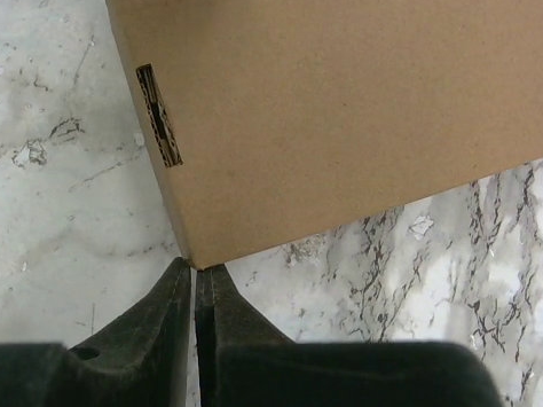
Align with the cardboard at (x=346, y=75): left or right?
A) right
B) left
A)

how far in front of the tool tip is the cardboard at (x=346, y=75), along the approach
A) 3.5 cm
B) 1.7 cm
A)

